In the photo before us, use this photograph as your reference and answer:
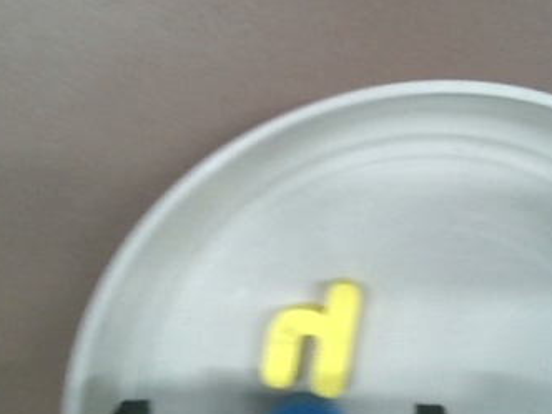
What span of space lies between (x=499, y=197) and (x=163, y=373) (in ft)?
0.360

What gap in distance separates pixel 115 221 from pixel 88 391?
0.160 ft

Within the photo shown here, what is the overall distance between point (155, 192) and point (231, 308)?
41mm

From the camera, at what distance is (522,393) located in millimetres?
188

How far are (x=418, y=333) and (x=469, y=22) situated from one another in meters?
0.091

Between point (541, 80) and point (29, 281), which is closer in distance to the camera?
point (541, 80)

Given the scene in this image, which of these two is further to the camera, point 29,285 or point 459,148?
point 29,285

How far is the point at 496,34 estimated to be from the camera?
0.176m

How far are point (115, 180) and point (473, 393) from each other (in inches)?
4.86

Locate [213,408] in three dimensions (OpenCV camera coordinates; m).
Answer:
(-0.018, 0.060, 0.196)

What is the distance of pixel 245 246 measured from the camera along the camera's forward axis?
0.186 m

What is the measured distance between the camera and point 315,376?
7.22 inches

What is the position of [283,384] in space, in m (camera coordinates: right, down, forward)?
(0.002, 0.051, 0.184)

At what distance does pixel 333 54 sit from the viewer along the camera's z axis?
181mm

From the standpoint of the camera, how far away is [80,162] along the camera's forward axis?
0.193 meters

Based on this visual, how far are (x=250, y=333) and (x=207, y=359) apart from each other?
15 mm

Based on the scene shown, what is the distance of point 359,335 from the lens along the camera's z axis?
18.9 cm

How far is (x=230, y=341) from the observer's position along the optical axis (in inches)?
7.56

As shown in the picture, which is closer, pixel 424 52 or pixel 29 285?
pixel 424 52

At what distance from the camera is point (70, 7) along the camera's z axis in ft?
0.610

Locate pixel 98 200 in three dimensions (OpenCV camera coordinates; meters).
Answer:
(-0.052, -0.002, 0.194)
